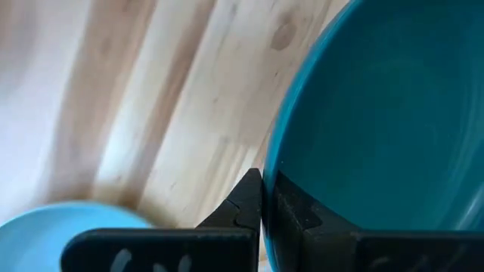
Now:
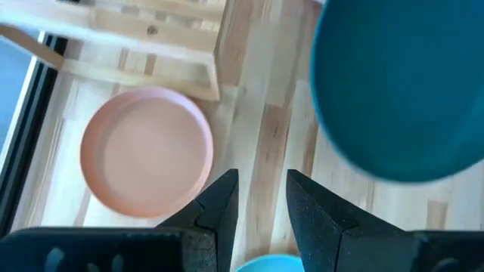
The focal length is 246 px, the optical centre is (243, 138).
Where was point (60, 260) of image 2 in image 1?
on the gripper
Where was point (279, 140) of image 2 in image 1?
[132, 22]
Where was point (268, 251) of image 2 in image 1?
[88, 196]
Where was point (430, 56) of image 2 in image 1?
out of view
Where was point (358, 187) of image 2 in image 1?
[251, 131]
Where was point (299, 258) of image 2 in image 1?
[127, 213]
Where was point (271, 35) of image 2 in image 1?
out of view
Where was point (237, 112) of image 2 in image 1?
out of view
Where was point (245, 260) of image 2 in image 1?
[48, 202]
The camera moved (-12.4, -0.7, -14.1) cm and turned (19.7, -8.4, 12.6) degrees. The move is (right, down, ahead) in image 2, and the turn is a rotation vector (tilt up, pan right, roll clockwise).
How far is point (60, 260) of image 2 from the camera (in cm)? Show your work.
Match in image 1: it moves with the camera, so can't triangulate
Estimated depth: about 3.5 cm
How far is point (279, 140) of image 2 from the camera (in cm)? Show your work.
Match in image 1: (132, 22)
Lens distortion: small
Without the rotation = (132, 22) rotated by (-19.7, 8.4, -12.6) degrees = (169, 136)
Disparity in x = 169 - 279 = -110 px
Pixels from centre = 169 - 243 = -74 px
Depth = (focal length * move right - pixels from centre * move ahead) / disparity = (246 * (-12.4) - (-74) * (-14.1)) / (-110) = (-3050.4 - 1043.4) / (-110) = -4093.8 / (-110) = 37.2 cm
